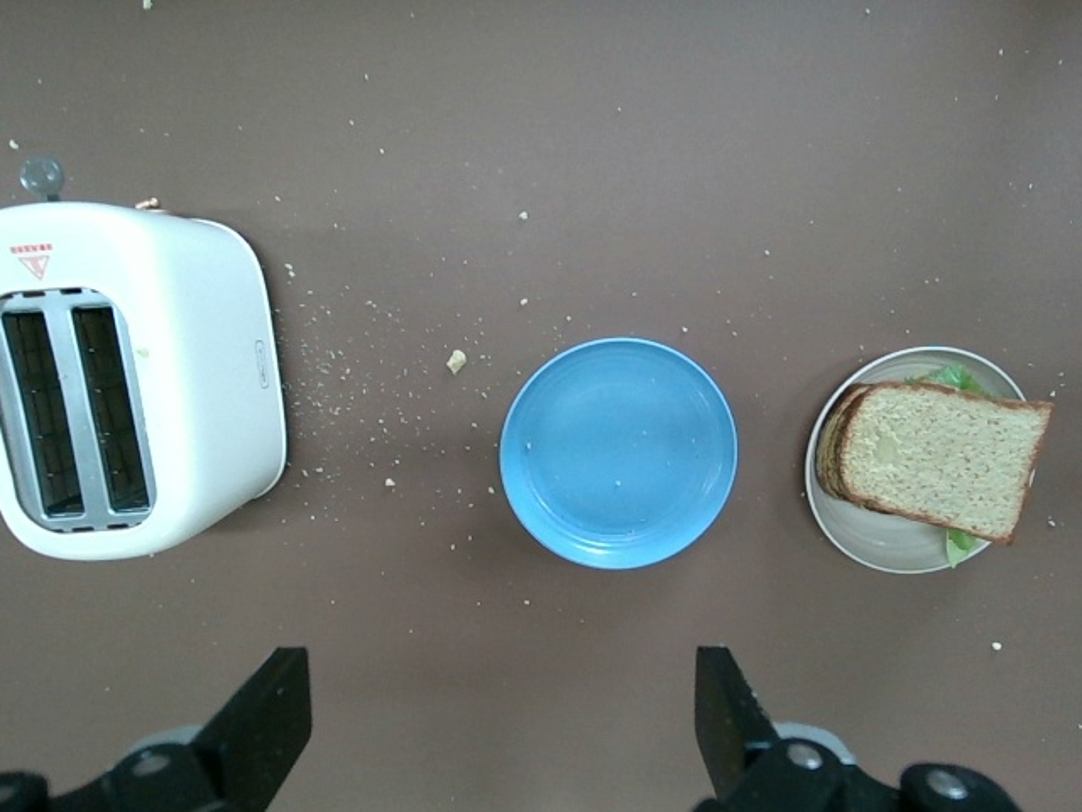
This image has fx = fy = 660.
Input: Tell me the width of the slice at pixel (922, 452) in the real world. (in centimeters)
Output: Just about 10.6 centimeters.
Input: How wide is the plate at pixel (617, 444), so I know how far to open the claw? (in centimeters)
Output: Somewhere near 19.7 centimeters.
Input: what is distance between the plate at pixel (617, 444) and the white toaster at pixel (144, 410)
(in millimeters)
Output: It's about 348 millimeters.
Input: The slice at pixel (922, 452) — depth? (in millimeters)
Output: Estimated at 523 millimeters.
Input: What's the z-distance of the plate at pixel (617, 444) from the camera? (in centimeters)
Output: Maybe 56.0 centimeters.
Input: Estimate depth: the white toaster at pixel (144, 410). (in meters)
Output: 0.391 meters from the camera.
